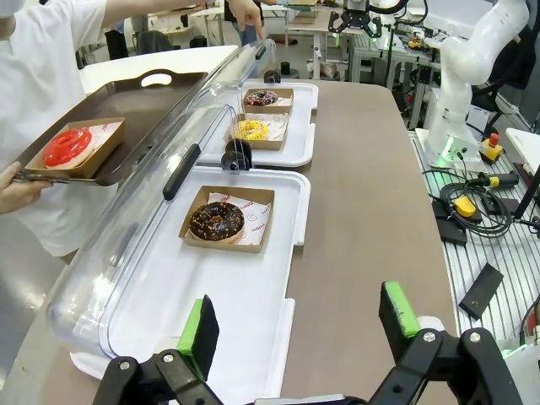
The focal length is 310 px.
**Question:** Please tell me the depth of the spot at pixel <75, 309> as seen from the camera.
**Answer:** Looks like 251 millimeters.

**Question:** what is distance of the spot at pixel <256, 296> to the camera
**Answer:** Looks like 432 millimeters.

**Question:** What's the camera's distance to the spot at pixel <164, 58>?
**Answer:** Somewhere near 1444 millimeters.

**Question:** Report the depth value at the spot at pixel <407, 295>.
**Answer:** That's 424 millimeters.

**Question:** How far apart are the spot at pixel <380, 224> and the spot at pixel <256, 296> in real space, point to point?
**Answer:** My estimate is 262 millimeters.

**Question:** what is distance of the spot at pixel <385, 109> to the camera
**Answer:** That's 856 millimeters.

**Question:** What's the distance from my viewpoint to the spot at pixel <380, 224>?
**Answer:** 531 millimeters.

